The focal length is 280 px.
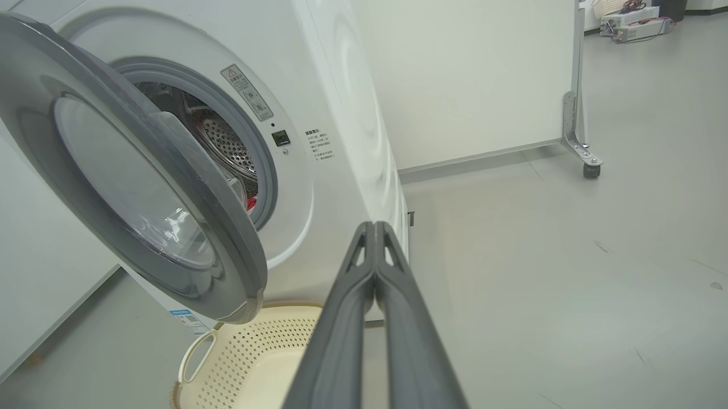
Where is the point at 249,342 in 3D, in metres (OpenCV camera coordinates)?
(-0.229, 0.288, 0.570)

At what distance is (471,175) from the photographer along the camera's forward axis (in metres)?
0.93

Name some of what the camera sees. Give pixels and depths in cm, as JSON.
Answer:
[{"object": "washing machine door", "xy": [227, 243], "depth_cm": 26.7}]

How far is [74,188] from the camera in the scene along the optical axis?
1.411ft

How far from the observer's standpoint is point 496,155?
987 millimetres

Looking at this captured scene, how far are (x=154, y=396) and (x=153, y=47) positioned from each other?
27.35 inches

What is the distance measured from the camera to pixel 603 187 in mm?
695

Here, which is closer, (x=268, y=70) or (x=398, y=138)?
(x=268, y=70)

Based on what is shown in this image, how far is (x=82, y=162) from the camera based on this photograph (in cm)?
41.9

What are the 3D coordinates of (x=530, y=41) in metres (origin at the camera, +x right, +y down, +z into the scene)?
(0.455, -0.433, 0.746)

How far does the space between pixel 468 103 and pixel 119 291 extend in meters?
1.39

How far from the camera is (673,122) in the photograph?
0.82m

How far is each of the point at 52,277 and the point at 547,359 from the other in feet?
4.26

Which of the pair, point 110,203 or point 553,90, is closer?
point 110,203

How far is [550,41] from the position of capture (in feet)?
2.43

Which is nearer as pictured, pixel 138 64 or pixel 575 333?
pixel 138 64

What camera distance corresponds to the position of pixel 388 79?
84.8 centimetres

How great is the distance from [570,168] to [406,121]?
49.5 centimetres
